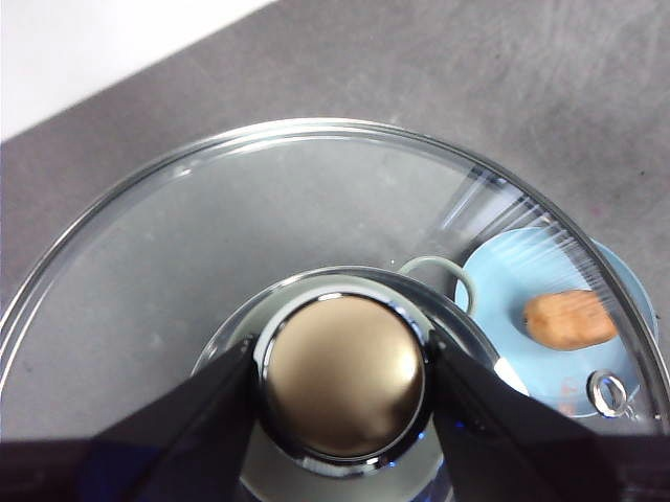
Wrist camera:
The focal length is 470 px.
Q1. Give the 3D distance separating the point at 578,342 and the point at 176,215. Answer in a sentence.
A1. The distance separating the point at 578,342 and the point at 176,215 is roughly 47.5cm.

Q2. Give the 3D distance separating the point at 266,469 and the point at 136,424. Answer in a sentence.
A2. The Euclidean distance from the point at 266,469 to the point at 136,424 measures 4.2cm.

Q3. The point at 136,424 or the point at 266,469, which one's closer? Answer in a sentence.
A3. Of the point at 266,469 and the point at 136,424, the shallower in depth is the point at 136,424.

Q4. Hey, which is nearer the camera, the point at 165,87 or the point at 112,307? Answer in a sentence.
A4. Between the point at 112,307 and the point at 165,87, the nearer to the camera turns out to be the point at 112,307.

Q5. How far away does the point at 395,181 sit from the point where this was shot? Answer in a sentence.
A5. The point at 395,181 appears at a camera distance of 65.7cm.

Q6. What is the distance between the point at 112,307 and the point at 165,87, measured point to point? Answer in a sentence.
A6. The Euclidean distance from the point at 112,307 to the point at 165,87 measures 30.8cm.

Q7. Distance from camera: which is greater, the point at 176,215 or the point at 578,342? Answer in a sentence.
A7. Of the point at 176,215 and the point at 578,342, the more remote from the camera is the point at 176,215.

